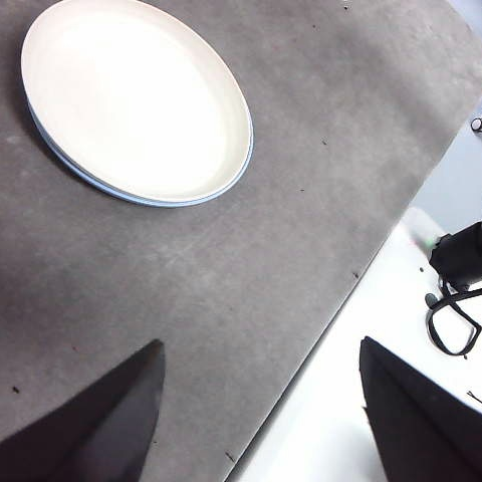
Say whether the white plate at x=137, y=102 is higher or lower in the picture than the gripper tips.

The white plate at x=137, y=102 is higher in the picture.

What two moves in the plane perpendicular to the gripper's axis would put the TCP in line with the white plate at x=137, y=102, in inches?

Move the gripper 4.7 in to the left and 1.7 in up.

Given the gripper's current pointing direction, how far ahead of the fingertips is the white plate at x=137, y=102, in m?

Approx. 0.338 m.

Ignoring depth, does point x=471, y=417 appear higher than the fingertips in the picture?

No.

